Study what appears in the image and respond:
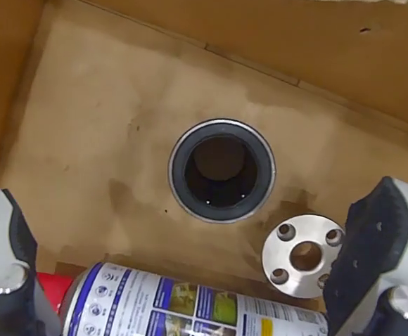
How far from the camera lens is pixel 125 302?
0.627 feet

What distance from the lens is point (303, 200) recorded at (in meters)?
0.232

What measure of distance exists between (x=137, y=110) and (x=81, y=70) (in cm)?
4.7

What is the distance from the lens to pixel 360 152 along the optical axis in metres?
0.225

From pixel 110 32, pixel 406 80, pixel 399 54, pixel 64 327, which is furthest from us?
pixel 110 32

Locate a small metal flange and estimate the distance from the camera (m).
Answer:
(300, 256), 0.215 m

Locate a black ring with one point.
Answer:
(222, 171)

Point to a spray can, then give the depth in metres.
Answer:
[196, 334], 0.185 metres

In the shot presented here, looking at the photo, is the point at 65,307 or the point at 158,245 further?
the point at 158,245

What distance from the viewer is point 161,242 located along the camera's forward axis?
0.242 m

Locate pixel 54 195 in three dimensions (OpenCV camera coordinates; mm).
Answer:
(-110, 20, 241)

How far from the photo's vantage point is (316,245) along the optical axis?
213mm

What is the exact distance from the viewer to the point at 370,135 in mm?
223

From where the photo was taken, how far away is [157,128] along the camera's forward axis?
231mm

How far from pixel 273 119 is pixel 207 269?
0.116 metres

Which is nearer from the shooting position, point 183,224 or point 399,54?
point 399,54

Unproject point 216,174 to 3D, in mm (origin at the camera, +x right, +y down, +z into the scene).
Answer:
(8, 5, 229)

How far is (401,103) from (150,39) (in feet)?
0.514

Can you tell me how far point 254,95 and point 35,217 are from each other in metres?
0.182

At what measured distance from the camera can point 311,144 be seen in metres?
0.227
